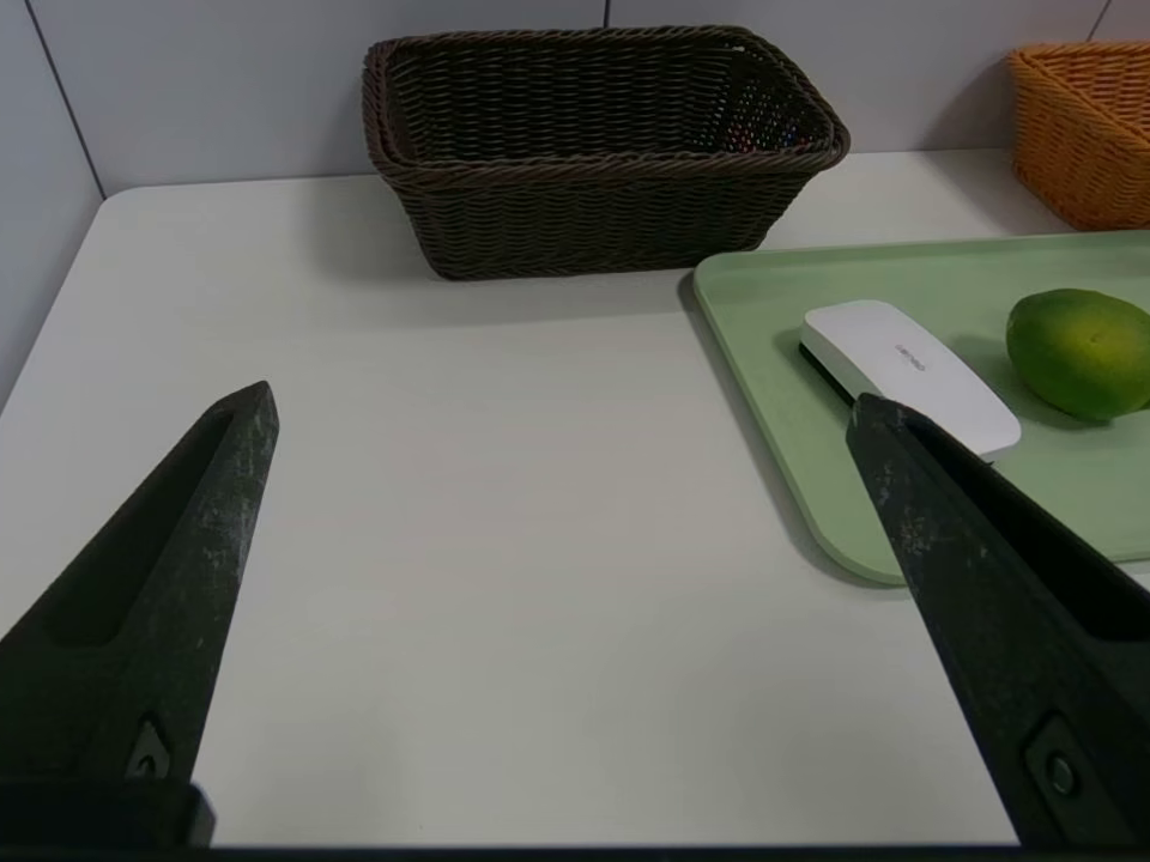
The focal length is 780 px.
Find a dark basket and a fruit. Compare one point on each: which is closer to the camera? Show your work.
Dark basket: at (659, 177), depth ≈ 45.2 cm
Fruit: at (1090, 348), depth ≈ 39.9 cm
Depths: 39.9 < 45.2
Answer: fruit
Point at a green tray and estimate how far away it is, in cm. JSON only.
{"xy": [1149, 480], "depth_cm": 40.4}
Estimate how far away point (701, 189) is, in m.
0.47
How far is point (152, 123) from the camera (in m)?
0.58
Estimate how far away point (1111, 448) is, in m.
0.42
